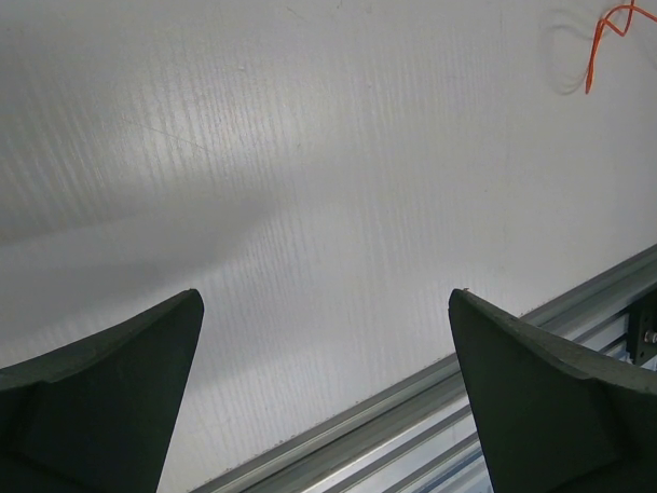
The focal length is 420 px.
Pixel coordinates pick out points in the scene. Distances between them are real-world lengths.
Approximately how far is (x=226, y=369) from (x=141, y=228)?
0.08 m

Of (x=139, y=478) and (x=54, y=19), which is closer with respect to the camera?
(x=139, y=478)

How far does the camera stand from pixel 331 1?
190mm

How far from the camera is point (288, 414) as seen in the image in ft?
0.76

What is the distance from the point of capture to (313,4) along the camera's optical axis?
18.6 centimetres

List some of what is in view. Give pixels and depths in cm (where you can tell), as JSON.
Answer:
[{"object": "cable", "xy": [598, 36]}, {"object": "rail", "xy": [441, 386], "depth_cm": 29.1}]

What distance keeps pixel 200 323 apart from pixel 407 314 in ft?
0.47

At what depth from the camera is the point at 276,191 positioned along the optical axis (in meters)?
0.20

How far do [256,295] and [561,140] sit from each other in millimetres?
233

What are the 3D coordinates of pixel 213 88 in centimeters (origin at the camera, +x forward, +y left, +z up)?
(17.4, 4.8, 6.5)

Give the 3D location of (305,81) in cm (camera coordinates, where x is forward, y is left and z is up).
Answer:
(19.3, 1.0, 7.5)

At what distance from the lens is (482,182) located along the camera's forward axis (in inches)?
10.30

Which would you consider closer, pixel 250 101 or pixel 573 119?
pixel 250 101

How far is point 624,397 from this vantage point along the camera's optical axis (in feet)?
0.20

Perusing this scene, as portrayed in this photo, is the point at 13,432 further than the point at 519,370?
No

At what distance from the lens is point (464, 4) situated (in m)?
0.23

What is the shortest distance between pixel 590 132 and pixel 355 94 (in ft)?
0.66

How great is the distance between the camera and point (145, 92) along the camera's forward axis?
163mm
